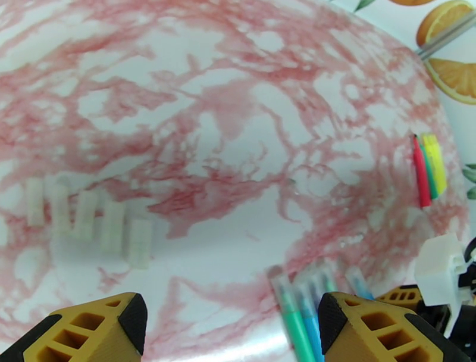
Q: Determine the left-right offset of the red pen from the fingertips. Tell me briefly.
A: Best guess: 11.9 inches to the right.
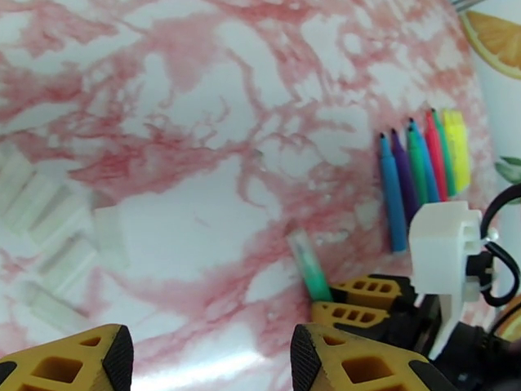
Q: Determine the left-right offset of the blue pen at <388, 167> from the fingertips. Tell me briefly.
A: Best guess: 6.6 inches to the right.
